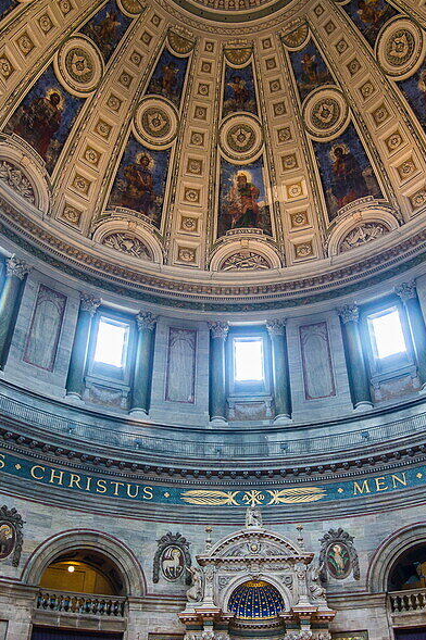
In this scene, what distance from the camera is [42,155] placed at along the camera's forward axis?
101ft

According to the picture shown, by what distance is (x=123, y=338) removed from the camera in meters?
29.7

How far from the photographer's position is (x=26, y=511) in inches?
878

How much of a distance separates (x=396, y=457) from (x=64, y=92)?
22488mm

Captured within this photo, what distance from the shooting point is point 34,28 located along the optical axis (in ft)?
98.3

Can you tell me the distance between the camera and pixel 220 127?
3481 centimetres

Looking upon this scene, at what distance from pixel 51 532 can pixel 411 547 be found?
1283 cm

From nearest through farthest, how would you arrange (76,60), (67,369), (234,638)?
(234,638) → (67,369) → (76,60)

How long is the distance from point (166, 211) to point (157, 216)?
22.8 inches

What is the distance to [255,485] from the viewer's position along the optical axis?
25.9 meters

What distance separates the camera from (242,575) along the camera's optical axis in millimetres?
22768

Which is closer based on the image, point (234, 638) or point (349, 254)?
point (234, 638)

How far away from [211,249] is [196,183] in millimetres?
3759

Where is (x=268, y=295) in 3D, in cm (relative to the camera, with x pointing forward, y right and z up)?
(3104, 267, 115)

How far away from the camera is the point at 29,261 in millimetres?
27829

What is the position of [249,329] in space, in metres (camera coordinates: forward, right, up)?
(31.19, 1.76, -0.51)

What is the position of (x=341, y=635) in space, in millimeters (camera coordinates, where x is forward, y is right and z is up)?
(22133, 4520, -11065)

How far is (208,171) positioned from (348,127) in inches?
292

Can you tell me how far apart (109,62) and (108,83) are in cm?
99

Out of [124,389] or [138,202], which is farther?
[138,202]

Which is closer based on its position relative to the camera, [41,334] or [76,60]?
[41,334]

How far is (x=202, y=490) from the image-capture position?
25.7 m

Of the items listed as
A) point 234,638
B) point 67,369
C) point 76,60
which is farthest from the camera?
point 76,60
